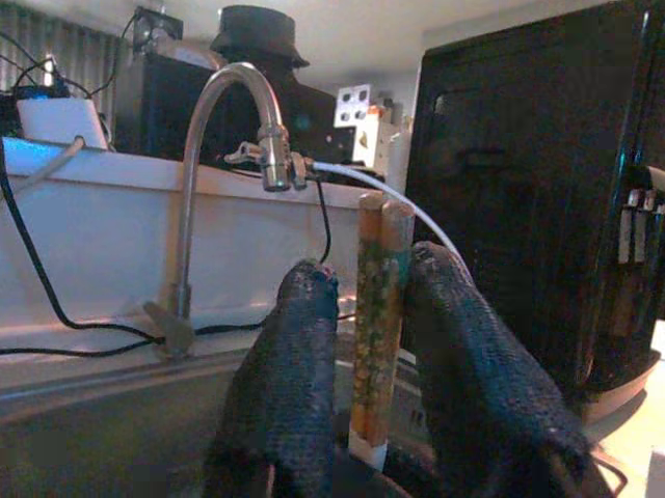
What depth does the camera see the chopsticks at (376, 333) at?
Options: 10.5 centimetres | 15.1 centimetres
10.5 centimetres
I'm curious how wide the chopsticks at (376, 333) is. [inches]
0.4 inches
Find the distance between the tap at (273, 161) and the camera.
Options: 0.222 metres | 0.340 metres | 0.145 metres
0.340 metres
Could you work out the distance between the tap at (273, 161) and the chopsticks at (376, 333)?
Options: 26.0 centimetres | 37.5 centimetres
26.0 centimetres
